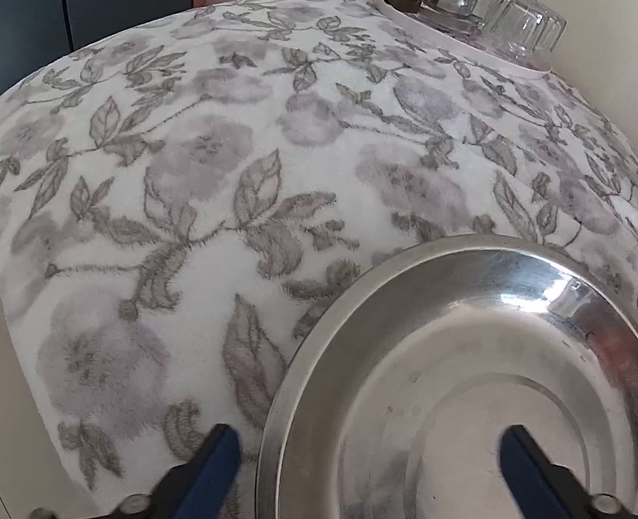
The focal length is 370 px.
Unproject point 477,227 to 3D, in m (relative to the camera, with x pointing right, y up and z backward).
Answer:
(0.095, 0.022, -0.209)

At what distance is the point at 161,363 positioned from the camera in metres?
0.141

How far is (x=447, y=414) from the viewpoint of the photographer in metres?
0.146

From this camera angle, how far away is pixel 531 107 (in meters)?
0.332

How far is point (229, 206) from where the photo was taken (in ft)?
0.621

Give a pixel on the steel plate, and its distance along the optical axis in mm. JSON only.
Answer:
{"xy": [463, 446], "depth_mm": 138}

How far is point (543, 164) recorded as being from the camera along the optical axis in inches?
9.62

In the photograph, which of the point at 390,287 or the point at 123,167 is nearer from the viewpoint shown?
the point at 390,287

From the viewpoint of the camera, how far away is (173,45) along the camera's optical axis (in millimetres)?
286

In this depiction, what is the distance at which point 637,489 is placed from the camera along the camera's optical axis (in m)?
0.125

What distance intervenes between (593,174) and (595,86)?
0.274m

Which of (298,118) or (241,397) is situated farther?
(298,118)

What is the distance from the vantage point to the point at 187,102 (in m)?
0.236

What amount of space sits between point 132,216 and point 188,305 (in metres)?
0.065

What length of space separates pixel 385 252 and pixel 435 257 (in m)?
0.041

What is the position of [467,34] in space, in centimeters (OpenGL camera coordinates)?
(17.0, 29.6, -37.7)

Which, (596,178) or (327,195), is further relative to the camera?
(596,178)

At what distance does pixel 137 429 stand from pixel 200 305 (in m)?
0.061
